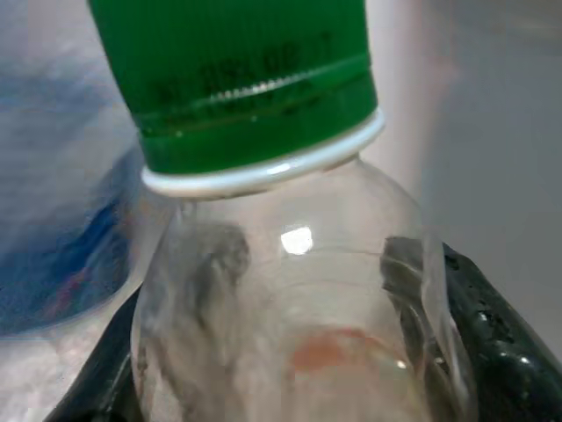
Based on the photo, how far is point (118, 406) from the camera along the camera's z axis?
63 millimetres

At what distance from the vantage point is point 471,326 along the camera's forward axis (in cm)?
6.3

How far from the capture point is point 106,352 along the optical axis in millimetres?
61

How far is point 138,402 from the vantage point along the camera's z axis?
62 mm

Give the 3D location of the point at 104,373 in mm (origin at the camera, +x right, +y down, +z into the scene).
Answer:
(-30, 28, 59)

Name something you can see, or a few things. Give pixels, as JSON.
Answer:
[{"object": "green-capped bottle", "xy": [263, 105]}]

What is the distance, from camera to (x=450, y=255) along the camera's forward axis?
0.242ft

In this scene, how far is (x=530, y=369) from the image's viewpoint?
57 millimetres

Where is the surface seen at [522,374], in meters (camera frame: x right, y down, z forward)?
(0.038, 0.027, 0.057)

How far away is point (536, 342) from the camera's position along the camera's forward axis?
0.196ft

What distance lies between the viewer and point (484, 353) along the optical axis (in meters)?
0.061
